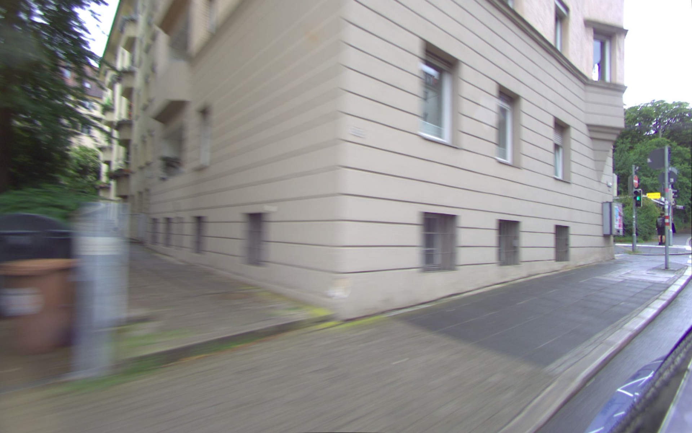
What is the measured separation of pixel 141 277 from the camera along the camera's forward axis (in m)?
7.59

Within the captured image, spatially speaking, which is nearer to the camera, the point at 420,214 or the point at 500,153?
the point at 420,214

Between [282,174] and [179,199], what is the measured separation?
236 inches

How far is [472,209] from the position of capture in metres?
6.62

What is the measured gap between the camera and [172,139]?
1291 cm

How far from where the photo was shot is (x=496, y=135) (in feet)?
28.5

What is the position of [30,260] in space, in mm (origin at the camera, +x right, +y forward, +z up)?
(-3253, 3738, -480)

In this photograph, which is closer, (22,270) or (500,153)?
(22,270)

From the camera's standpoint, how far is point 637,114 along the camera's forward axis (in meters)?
41.8

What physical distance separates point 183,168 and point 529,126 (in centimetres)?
921

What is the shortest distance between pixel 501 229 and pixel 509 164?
1541mm

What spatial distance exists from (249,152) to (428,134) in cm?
337

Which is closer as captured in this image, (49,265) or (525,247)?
(49,265)

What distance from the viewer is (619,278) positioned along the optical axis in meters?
7.88

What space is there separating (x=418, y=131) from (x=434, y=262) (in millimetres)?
2421

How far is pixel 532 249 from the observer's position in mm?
8102

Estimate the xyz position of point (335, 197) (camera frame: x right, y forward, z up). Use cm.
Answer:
(-9, 475, 19)

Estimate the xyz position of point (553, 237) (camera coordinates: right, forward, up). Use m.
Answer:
(5.30, 8.93, -0.61)

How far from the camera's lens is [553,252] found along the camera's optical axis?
10.1m

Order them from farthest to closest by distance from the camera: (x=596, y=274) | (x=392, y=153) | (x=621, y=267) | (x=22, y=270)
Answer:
(x=621, y=267)
(x=596, y=274)
(x=392, y=153)
(x=22, y=270)

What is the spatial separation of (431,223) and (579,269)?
17.0ft

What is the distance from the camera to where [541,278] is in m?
7.71

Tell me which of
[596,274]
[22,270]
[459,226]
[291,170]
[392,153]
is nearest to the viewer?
[22,270]
